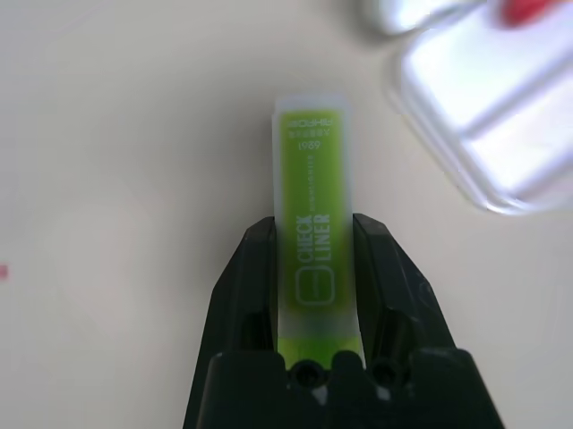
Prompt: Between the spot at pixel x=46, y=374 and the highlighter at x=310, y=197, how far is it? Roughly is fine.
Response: roughly 6 inches

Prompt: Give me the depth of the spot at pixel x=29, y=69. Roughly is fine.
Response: roughly 6 inches

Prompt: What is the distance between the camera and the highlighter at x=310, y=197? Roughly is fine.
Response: roughly 4 inches

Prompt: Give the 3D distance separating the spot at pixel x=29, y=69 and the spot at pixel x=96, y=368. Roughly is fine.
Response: roughly 6 inches

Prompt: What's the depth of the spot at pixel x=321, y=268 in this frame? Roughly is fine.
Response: roughly 4 inches

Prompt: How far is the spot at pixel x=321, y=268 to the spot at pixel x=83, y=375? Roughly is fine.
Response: roughly 5 inches

